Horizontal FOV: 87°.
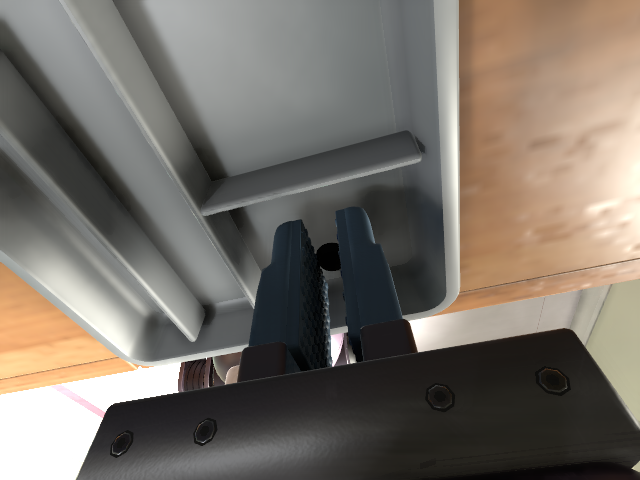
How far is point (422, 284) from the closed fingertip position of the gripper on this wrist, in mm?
48

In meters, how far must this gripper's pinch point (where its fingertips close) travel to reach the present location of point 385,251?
0.032

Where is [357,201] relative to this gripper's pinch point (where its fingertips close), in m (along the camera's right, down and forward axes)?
(0.011, -0.020, 0.002)

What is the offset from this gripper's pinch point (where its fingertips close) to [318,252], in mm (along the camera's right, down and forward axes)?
(-5, 0, -3)

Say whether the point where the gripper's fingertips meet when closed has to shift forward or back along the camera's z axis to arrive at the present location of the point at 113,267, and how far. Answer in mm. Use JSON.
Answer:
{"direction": "forward", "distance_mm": 22}

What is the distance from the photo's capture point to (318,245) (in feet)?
0.485

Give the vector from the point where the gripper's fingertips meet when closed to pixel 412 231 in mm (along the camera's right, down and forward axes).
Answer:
(35, -8, 12)

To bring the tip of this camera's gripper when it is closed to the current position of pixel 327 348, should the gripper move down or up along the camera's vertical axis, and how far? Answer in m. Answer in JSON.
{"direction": "down", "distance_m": 0.032}

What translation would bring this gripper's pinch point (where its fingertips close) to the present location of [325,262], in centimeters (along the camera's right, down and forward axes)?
(-0.2, 0.4, -0.3)

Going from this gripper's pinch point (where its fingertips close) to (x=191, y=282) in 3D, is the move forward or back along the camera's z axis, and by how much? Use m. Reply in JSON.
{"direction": "forward", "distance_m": 0.029}

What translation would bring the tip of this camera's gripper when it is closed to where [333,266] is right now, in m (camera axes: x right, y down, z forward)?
(0.001, 0.006, -0.001)

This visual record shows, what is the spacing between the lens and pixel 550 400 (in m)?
0.052

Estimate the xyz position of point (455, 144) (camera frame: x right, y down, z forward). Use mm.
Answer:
(38, -27, 96)

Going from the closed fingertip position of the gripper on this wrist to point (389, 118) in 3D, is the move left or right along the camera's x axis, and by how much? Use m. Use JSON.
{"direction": "right", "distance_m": 0.019}

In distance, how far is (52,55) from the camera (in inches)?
3.86

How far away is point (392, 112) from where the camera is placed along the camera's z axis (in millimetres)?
111

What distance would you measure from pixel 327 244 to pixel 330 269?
11mm

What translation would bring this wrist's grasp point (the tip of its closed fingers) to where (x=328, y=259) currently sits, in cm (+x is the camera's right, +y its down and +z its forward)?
(-0.1, 0.3, -0.4)
